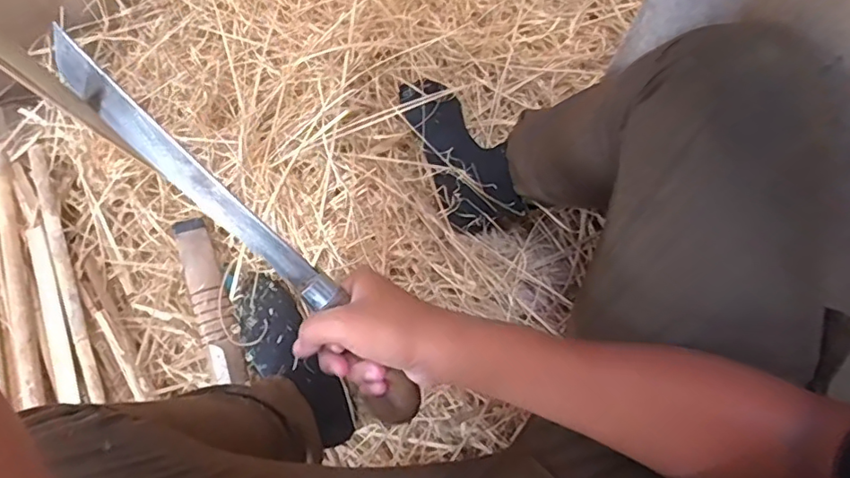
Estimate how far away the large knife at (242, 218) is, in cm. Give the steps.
Edge pixels: (54, 25), (412, 416)
Real size parallel to the image plane: about 40.1 cm
Size in pixels = sqrt((412 - 54)^2 + (416 - 25)^2) = 530 px
Focal length: about 550 px
Depth = focal length * real size / size in pixels = 550 * 40.1 / 530 = 41.6 cm
